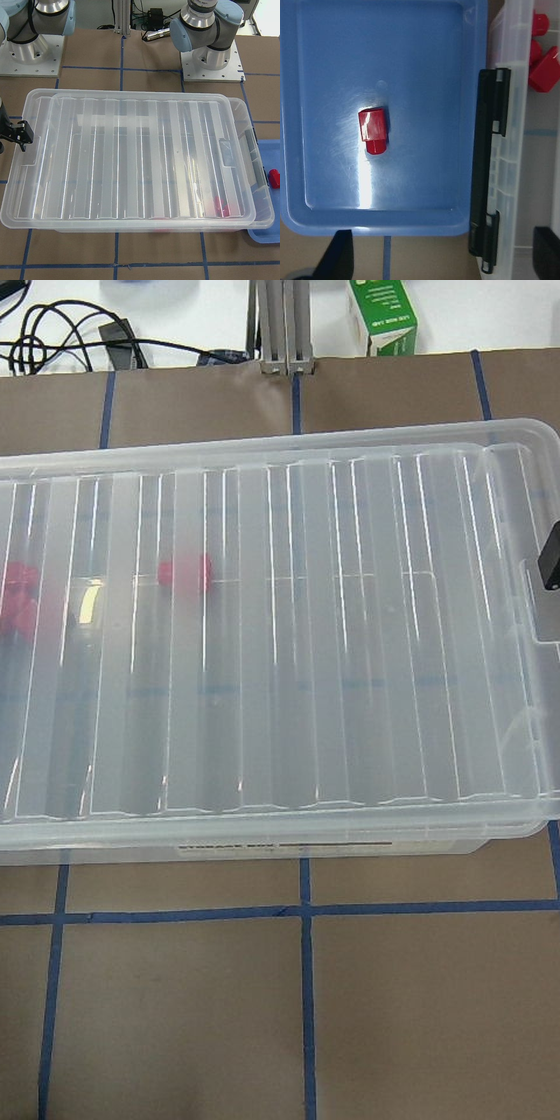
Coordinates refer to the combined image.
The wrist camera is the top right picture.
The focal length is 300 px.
How far is the blue tray at <314, 185> from my fingertips, in mm? Just the number.
Answer: 290
